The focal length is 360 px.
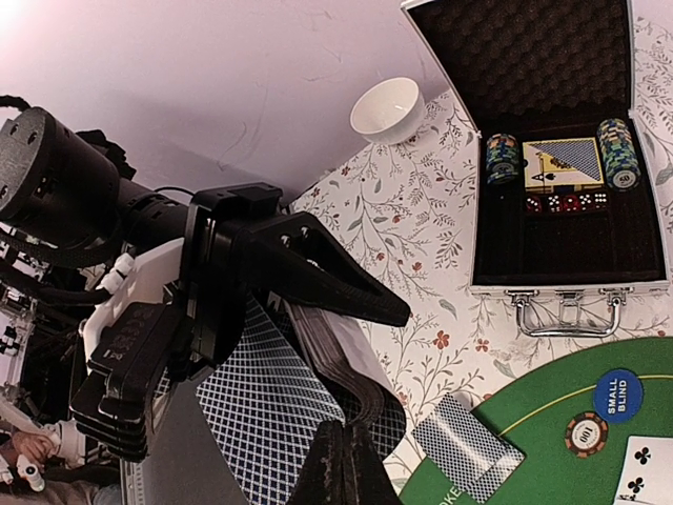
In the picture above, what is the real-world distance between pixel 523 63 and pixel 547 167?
0.116 m

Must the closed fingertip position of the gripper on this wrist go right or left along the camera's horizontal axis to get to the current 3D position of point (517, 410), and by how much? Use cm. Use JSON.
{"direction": "right", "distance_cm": 16.6}

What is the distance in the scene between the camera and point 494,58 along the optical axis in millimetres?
306

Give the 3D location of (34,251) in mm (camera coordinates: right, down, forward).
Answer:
(-150, 1, 133)

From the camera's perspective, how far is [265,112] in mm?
560

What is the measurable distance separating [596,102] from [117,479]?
3.917ft

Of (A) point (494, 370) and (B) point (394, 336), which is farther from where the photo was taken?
(B) point (394, 336)

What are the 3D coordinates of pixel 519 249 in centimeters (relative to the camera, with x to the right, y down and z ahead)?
(18.6, -0.1, 33.5)

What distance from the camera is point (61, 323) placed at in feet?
8.933

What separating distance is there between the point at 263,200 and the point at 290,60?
435mm

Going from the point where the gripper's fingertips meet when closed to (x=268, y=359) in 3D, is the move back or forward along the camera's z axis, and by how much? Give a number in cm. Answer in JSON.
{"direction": "forward", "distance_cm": 5.0}

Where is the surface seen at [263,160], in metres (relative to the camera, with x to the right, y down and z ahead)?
(-0.135, -0.163, 0.626)

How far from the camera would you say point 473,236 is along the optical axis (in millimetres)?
359

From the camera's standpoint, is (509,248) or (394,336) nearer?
(509,248)

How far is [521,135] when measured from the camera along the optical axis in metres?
0.372

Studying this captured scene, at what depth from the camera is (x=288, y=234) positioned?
0.159 m

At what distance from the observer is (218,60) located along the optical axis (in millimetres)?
475

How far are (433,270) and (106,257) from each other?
13.33 inches

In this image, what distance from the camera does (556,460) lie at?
239mm

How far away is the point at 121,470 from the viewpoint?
59.6 centimetres

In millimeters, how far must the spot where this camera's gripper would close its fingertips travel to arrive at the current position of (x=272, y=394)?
46

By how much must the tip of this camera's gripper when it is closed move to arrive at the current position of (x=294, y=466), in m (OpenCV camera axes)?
(-0.016, 0.022, 0.015)

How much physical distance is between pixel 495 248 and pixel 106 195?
34.3 centimetres

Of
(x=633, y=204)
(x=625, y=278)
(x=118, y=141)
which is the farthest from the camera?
(x=118, y=141)

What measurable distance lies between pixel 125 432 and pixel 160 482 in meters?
0.632

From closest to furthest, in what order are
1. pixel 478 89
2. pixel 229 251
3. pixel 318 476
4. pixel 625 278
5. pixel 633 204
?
pixel 318 476
pixel 229 251
pixel 625 278
pixel 633 204
pixel 478 89
